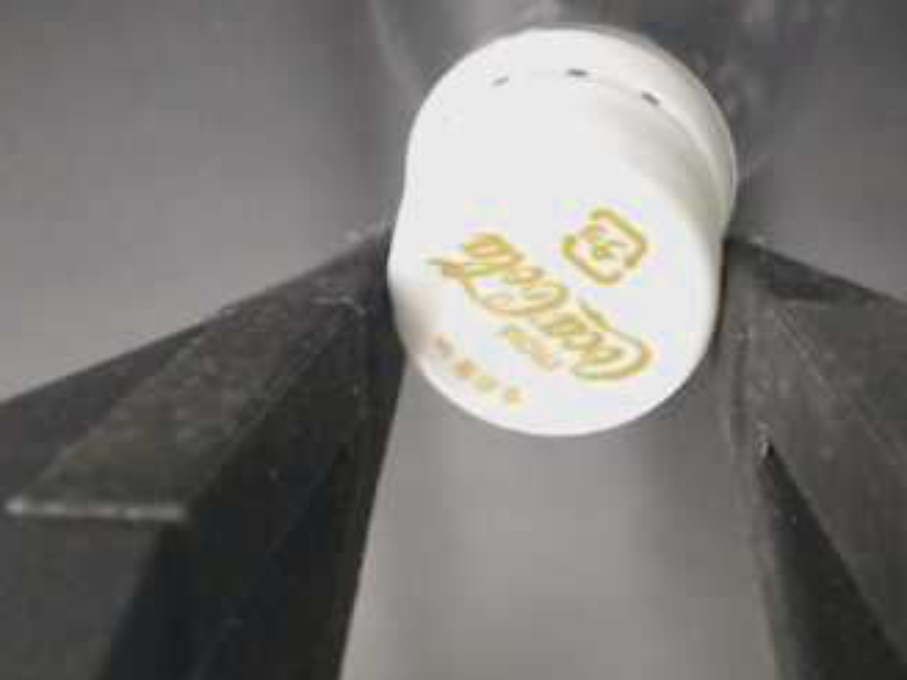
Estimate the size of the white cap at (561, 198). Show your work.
Actual size ≈ 3.9 cm
Edge pixels: (537, 435), (580, 28)
Apparent size = √((580 − 537)² + (435 − 28)²) = 409 px
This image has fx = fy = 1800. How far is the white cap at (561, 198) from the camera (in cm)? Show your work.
Depth = focal length × actual size ÷ apparent size = 1800 × 3.9 ÷ 409 = 17.2 cm
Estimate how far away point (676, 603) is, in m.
0.438
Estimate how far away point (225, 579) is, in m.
0.104
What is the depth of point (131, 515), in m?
0.090
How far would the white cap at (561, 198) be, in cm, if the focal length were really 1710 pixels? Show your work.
Depth = focal length × actual size ÷ apparent size = 1710 × 3.9 ÷ 409 = 16.3 cm
